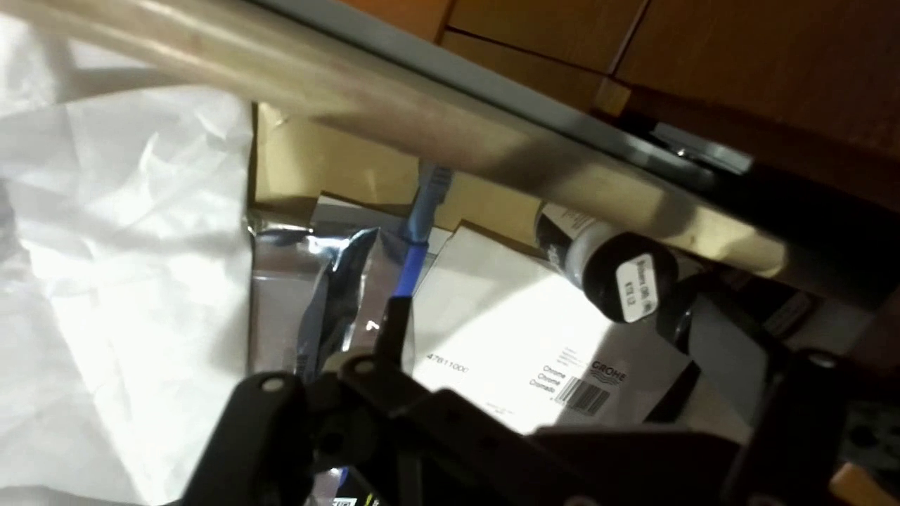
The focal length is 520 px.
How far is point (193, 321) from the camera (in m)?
0.15
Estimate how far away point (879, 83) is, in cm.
12.0
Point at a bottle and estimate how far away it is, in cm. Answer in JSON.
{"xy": [616, 264], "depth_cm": 16.8}
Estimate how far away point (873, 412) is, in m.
0.11
